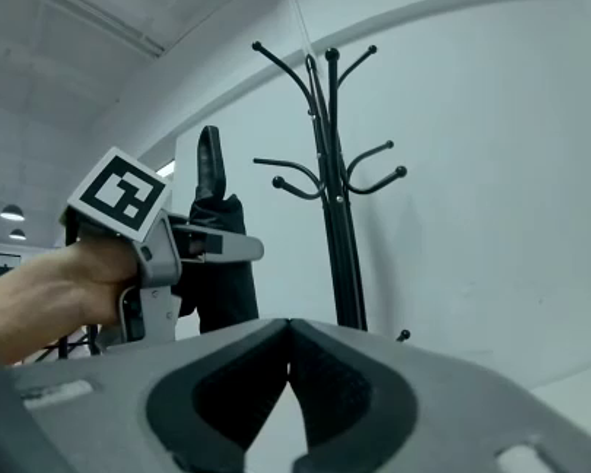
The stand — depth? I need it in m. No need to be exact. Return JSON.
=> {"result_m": 0.42}
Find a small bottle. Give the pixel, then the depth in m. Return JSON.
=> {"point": null, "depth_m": null}
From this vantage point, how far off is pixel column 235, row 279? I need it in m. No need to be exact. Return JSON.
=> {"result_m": 0.23}
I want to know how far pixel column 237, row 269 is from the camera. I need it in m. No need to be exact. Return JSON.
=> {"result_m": 0.23}
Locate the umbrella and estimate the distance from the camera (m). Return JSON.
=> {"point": [209, 177], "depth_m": 0.24}
